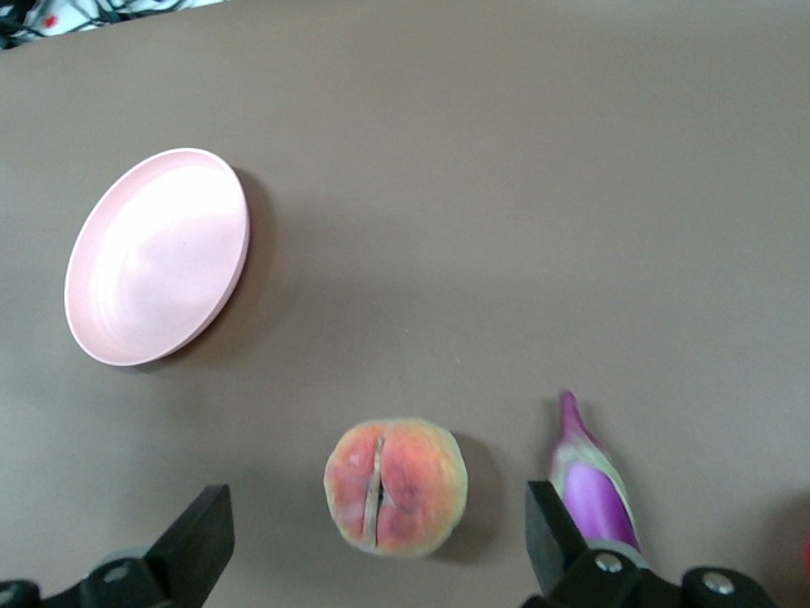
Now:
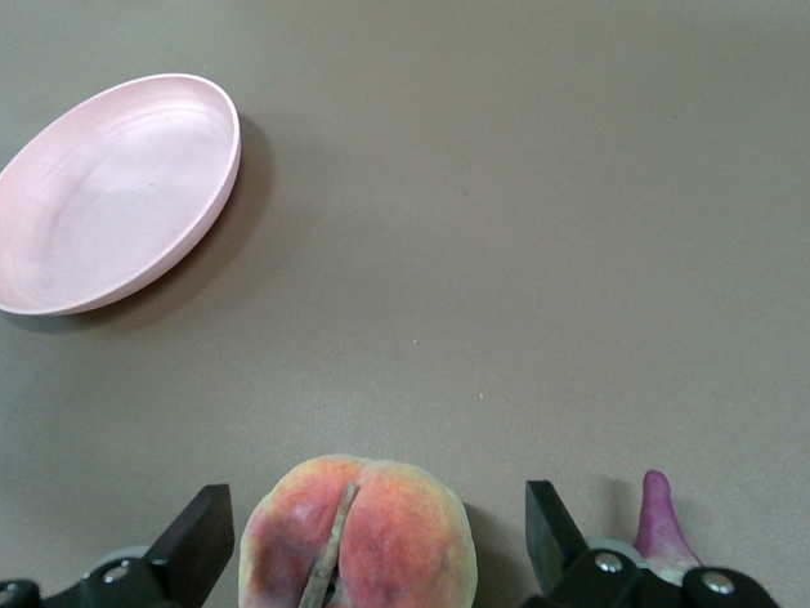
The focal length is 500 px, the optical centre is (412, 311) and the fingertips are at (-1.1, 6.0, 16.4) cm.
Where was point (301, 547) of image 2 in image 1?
[359, 478]
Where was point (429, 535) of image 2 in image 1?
[429, 457]
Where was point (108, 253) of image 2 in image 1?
[172, 304]
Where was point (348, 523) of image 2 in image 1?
[382, 460]
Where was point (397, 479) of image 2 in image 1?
[405, 430]
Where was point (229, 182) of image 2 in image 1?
[247, 235]
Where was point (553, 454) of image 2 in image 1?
[507, 389]
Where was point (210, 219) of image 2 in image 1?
[241, 264]
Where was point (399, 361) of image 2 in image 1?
[399, 346]
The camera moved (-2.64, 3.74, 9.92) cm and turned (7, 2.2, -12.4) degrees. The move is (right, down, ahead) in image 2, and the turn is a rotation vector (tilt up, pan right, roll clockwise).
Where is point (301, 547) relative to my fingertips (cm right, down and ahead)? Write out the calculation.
Same point in image 1: (359, 478)
Lens distortion: small, but the point shifts too little to triangulate reliably
Depth ≈ 15.6 cm
Right of the camera = (x − centre x) × depth / focal length = (301 − 412) × 15.6 / 500 = -3.5 cm
Down from the camera = (y − centre y) × depth / focal length = (547 − 311) × 15.6 / 500 = 7.4 cm
Offset = (right, down, depth) − fingertips = (-3.5, 7.4, 15.6) − (-1.1, 6.0, 16.4) = (-2.4, 1.4, -0.8) cm
Is that point where the fingertips would close? maybe
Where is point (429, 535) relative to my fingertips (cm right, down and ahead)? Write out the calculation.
Same point in image 1: (429, 457)
Lens distortion: small
With the camera's turn undone = (429, 457) rotated by (-7, -2.2, 12.4) degrees = (370, 524)
Shift in x = 370 − 429 = -59 px
Pixels from centre = 370 − 412 = -42 px
Depth = (focal length × move right − pixels from centre × move ahead) / shift = (500 × (-2.64) − (-42) × 9.92) / (-59) = (-1320 − (-416.64)) / (-59) = -903.36 / (-59) = 15.3 cm
Right of the camera = (x − centre x) × depth / focal length = (429 − 412) × 15.3 / 500 = 0.5 cm
Down from the camera = (y − centre y) × depth / focal length = (535 − 311) × 15.3 / 500 = 6.9 cm
Offset = (right, down, depth) − fingertips = (0.5, 6.9, 15.3) − (-1.1, 6.0, 16.4) = (1.6, 0.9, -1.1) cm
Is that point where the fingertips would close? yes
